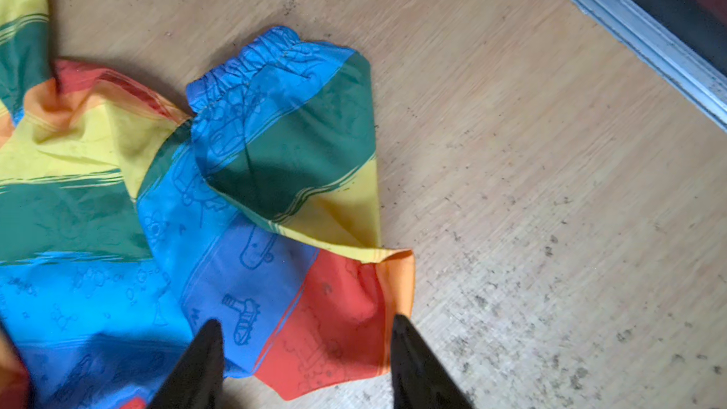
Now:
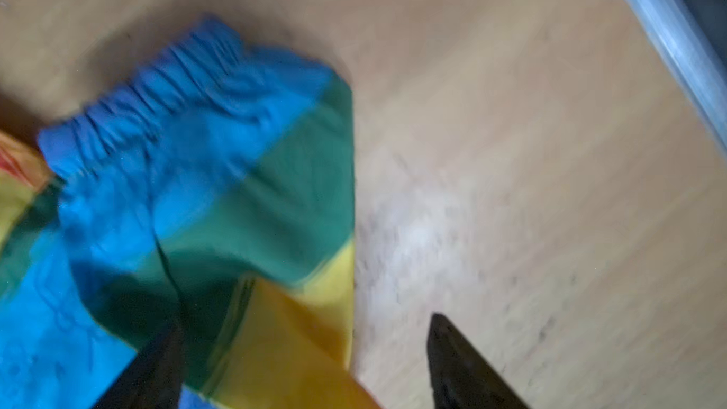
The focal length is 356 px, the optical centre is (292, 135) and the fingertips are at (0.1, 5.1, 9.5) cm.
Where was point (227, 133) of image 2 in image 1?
[289, 81]
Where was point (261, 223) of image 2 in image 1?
[310, 136]
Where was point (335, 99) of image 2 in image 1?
[356, 63]
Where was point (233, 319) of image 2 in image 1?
[293, 209]
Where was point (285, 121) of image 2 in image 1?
[325, 76]
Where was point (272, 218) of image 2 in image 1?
[317, 135]
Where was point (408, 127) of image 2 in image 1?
[411, 86]
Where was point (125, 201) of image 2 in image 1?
[229, 120]
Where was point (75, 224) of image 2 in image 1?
[200, 137]
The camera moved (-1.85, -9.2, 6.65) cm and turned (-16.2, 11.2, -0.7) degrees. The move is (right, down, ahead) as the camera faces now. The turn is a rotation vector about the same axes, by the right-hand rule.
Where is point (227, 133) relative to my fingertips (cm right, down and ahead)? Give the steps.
Same point in image 1: (289, 81)
Lens distortion: small
With the camera's turn undone = (289, 81) rotated by (16.2, -11.2, 0.7) degrees = (216, -33)
Disparity in y = -33 − 133 = -166 px
Pixels from centre = -33 − 135 = -168 px
Depth = (focal length × move down − pixels from centre × move ahead) ÷ disparity = (356 × (-9.2) − (-168) × 6.65) ÷ (-166) = (-3275.2 − (-1117.2)) ÷ (-166) = -2158 ÷ (-166) = 13.0 cm
Right of the camera = (x − centre x) × depth ÷ focal length = (227 − 292) × 13.0 ÷ 356 = -2.4 cm
Down from the camera = (y − centre y) × depth ÷ focal length = (133 − 135) × 13.0 ÷ 356 = -0.1 cm
From the fingertips = (right, down, depth) − fingertips = (-2.4, -0.1, 13.0) − (0.1, 5.1, 9.5) = (-2.5, -5.2, 3.5) cm
If I closed now, would that point be between the fingertips? no
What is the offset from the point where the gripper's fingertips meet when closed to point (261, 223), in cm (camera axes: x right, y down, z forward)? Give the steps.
Same point in image 1: (310, 136)
Lens distortion: small
With the camera's turn undone = (310, 136) rotated by (16.2, -11.2, 0.7) degrees = (239, 32)
Disparity in y = 32 − 223 = -191 px
Pixels from centre = 32 − 135 = -103 px
Depth = (focal length × move down − pixels from centre × move ahead) ÷ disparity = (356 × (-9.2) − (-103) × 6.65) ÷ (-191) = (-3275.2 − (-684.95)) ÷ (-191) = -2590.25 ÷ (-191) = 13.6 cm
Right of the camera ≈ -1.2 cm
Down from the camera ≈ 3.1 cm
From the fingertips = (right, down, depth) − fingertips = (-1.2, 3.1, 13.6) − (0.1, 5.1, 9.5) = (-1.3, -2.0, 4.1) cm
If I closed now, would that point be between the fingertips? no
